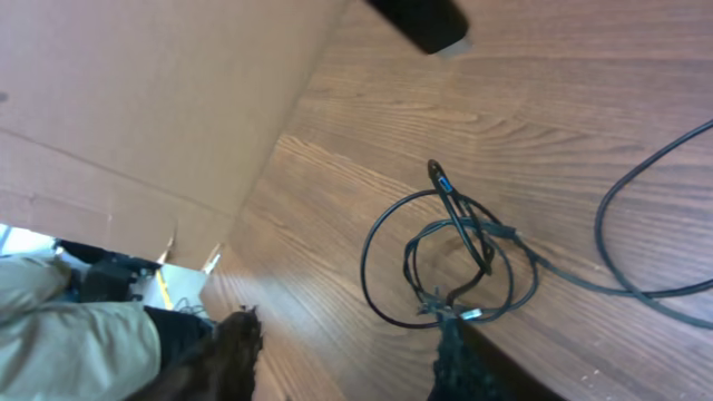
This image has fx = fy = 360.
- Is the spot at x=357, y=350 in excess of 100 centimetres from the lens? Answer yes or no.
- No
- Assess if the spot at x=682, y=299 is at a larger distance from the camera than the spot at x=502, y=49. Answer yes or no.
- No
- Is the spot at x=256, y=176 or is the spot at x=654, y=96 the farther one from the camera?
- The spot at x=256, y=176
